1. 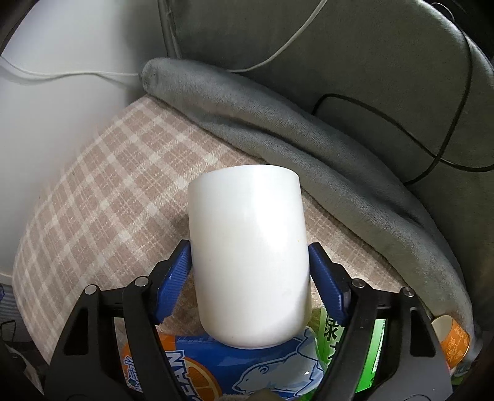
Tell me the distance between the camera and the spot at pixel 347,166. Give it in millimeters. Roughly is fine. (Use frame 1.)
128

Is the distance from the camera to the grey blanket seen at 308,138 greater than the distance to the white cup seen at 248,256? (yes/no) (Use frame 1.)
yes

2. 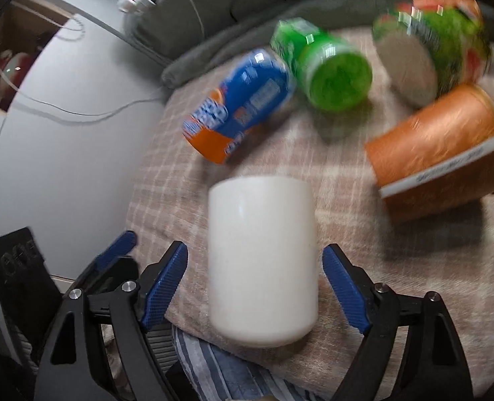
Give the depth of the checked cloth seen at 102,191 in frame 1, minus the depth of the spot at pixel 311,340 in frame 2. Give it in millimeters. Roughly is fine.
25

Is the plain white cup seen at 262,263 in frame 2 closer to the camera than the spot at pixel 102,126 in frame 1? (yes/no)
yes

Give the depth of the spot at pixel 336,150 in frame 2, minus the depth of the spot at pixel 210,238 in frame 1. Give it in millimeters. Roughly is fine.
72

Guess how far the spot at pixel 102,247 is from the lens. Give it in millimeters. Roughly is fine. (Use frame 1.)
125

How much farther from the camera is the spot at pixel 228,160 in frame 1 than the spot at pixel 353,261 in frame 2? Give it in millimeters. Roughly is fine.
41

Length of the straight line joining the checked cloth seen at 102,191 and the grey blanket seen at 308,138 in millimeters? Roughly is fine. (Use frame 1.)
192

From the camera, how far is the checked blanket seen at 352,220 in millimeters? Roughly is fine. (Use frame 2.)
131

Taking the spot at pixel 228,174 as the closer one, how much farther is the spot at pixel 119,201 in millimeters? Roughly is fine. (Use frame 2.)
207

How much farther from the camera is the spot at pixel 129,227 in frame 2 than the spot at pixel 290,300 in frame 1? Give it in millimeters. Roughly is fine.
281

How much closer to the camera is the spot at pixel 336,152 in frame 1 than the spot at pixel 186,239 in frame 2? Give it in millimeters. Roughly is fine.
104

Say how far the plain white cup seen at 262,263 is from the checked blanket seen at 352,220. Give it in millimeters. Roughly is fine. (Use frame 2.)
80

